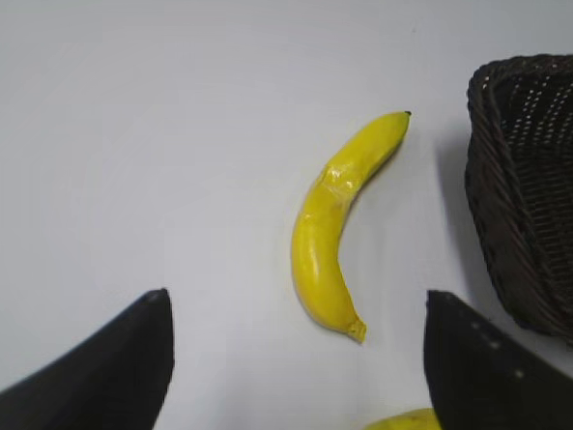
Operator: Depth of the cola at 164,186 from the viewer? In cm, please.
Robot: not in view
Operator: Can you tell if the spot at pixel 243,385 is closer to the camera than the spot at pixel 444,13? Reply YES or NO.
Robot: YES
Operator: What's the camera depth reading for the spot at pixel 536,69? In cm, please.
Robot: 34
